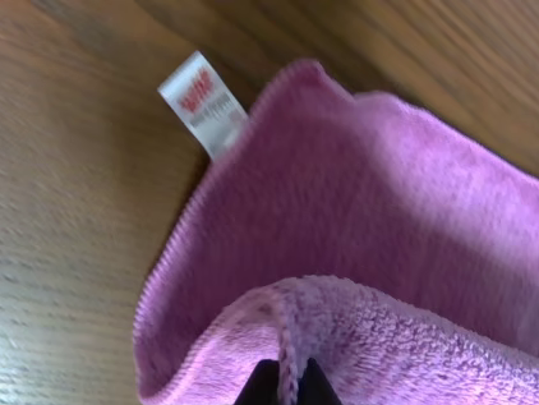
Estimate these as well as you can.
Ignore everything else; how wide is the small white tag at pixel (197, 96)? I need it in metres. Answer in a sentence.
For the small white tag at pixel (197, 96), the width is 0.021 m.
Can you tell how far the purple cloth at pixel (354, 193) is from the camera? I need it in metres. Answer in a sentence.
The purple cloth at pixel (354, 193) sits 0.193 m from the camera.
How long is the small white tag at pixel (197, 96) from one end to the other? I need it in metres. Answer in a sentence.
Measured end to end, the small white tag at pixel (197, 96) is approximately 0.032 m.
